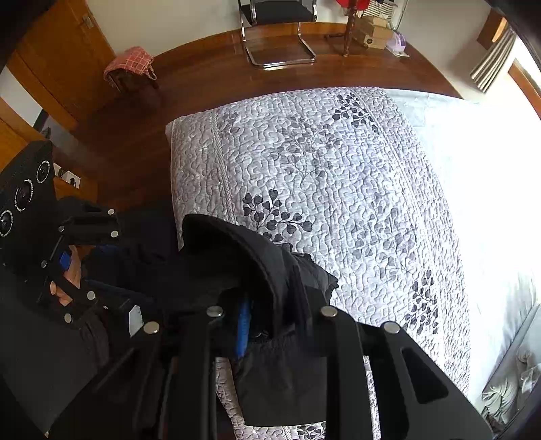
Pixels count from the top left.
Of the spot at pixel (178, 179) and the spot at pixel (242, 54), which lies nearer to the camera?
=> The spot at pixel (178, 179).
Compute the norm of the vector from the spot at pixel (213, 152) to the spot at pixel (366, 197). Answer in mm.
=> 406 mm.
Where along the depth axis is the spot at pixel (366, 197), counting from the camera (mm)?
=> 466 mm.
